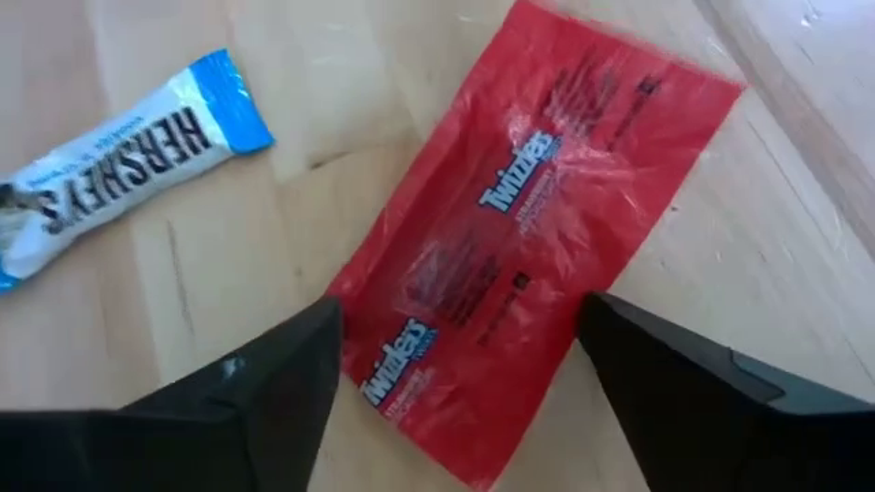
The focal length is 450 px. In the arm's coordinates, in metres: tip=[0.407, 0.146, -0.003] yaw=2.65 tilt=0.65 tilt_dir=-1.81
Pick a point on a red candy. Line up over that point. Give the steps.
Red candy: at (525, 234)
Where the gripper would land: (479, 319)
Error right in the picture ~ 0.012 m
Error up in the picture ~ 0.019 m
Picture right, in the arm's axes = (cos(yaw), sin(yaw)) = (cos(2.65), sin(2.65)) = (-0.882, 0.472)
Picture up, in the arm's axes = (-sin(yaw), cos(yaw)) = (-0.472, -0.882)
Move = error right * picture right + error up * picture up = 0.012 * (-0.882, 0.472) + 0.019 * (-0.472, -0.882) = (-0.020, -0.011) m
Goal = tip + move = (0.407, 0.146) + (-0.020, -0.011) = (0.387, 0.135) m
Length of the move = sqrt((-0.020)**2 + (-0.011)**2) = 0.023 m
Lined up already (within 0.02 m)? 0.023 >= 0.02, so no
